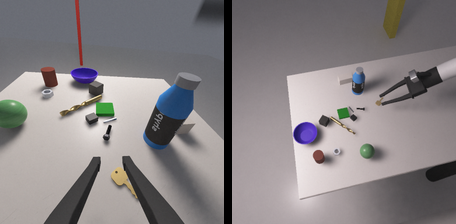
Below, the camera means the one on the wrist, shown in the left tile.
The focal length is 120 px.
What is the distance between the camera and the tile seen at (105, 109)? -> The distance between the lens and the tile seen at (105, 109) is 30 cm.
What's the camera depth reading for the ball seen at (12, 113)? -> Seen from the camera, the ball seen at (12, 113) lies at a depth of 21 cm.
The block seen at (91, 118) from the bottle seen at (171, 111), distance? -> The straight-line distance between the block seen at (91, 118) and the bottle seen at (171, 111) is 16 cm.
